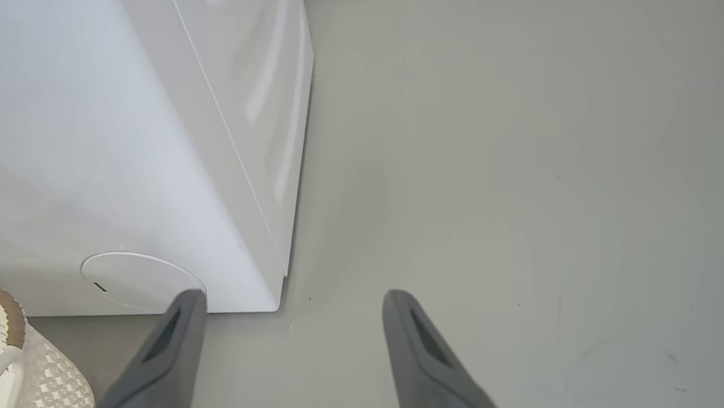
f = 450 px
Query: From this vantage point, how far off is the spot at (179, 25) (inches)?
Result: 9.0
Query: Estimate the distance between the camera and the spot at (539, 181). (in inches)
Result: 18.3
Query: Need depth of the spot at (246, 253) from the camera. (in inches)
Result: 12.7
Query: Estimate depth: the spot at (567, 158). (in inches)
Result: 18.9
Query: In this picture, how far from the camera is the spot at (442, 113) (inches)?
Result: 21.3
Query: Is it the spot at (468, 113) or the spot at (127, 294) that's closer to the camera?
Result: spot at (127, 294)
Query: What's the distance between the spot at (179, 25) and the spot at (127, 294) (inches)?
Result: 10.1
